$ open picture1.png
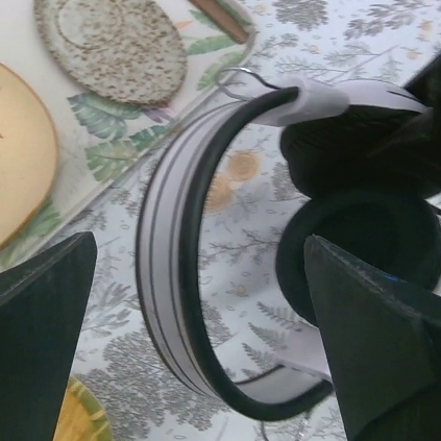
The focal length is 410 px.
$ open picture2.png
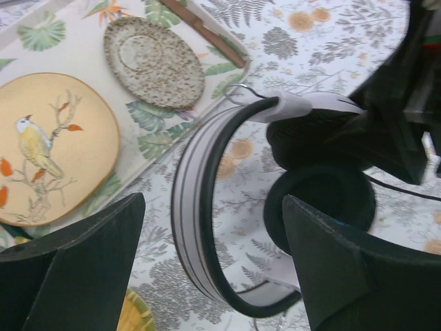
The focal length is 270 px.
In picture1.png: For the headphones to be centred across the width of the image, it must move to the left.
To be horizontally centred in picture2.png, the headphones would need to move left.
